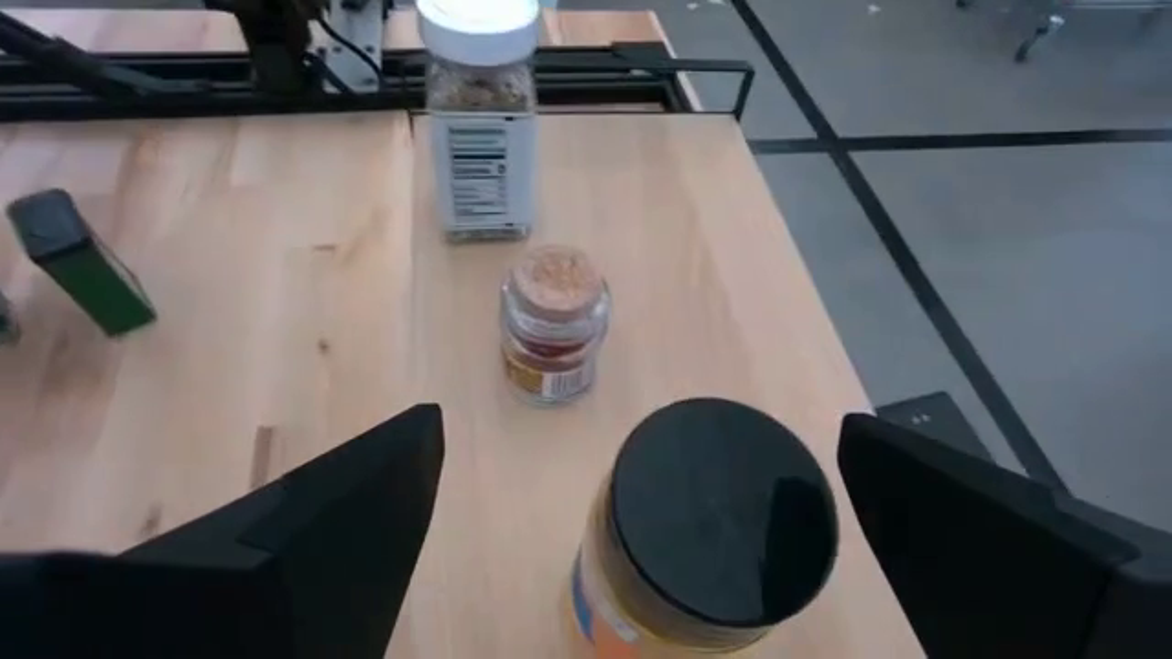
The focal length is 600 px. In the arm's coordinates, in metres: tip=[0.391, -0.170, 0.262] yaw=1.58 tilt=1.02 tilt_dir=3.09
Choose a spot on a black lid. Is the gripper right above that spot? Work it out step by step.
Black lid: pixel (705, 531)
Where the gripper would land: (638, 456)
Offset right in the picture ≈ 0.012 m
Offset up in the picture ≈ -0.015 m
Picture right, in the arm's axes = (cos(yaw), sin(yaw)) = (cos(1.58), sin(1.58)) = (-0.009, 1.000)
Picture up, in the arm's axes = (-sin(yaw), cos(yaw)) = (-1.000, -0.009)
Move = offset right × picture right + offset up × picture up = 0.012 × (-0.009, 1.000) + (-0.015) × (-1.000, -0.009) = (0.015, 0.012) m
Goal = tip + move = (0.391, -0.170) + (0.015, 0.012) = (0.406, -0.158) m
Distance to move = √(0.015² + 0.012²) = 0.019 m
Lined up (within 0.02 m)? 0.019 < 0.02, so yes
